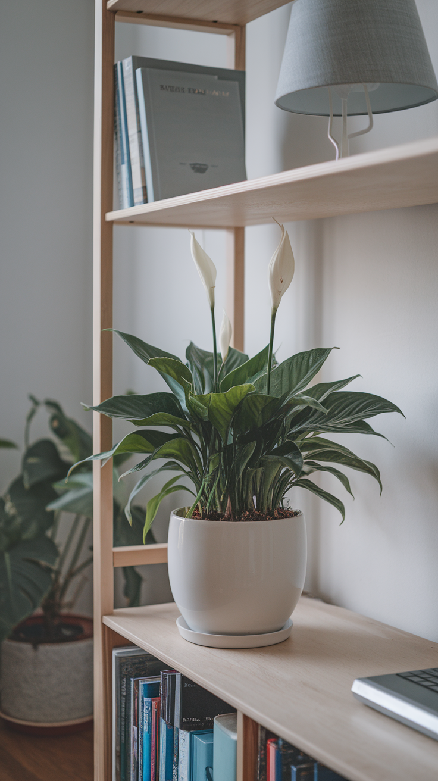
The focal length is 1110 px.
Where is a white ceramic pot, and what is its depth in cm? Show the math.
Position in the image: (235, 572)
Opposite edges: (169, 572), (304, 572)
Span in pixels = 304 - 169 = 135 px
True span ≈ 17.1 cm
Depth = focal length * true span / span in pixels = 1110 * 17.1 / 135 = 140.6 cm
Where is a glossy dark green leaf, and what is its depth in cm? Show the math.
Position in the image: (139, 406)
Opposite edges: (87, 408), (179, 403)
Span in pixels = sqrt((179 - 87)^2 + (408 - 403)^2) = 92 px
True span ≈ 11.9 cm
Depth = focal length * true span / span in pixels = 1110 * 11.9 / 92 = 143.6 cm
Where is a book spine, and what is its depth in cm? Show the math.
Position in the image: (133, 135)
Opposite edges: (127, 57), (140, 202)
Span in pixels = sqrt((140 - 127)^2 + (202 - 57)^2) = 146 px
True span ≈ 21.2 cm
Depth = focal length * true span / span in pixels = 1110 * 21.2 / 146 = 161.2 cm
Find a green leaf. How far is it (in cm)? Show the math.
Position in the image: (132, 445)
Opposite edges: (71, 467), (177, 434)
Span in pixels = sqrt((177 - 71)^2 + (467 - 434)^2) = 111 px
True span ≈ 14.3 cm
Depth = focal length * true span / span in pixels = 1110 * 14.3 / 111 = 143.0 cm
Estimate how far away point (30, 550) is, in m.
2.16
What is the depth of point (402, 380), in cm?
149.6
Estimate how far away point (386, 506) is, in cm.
153.6
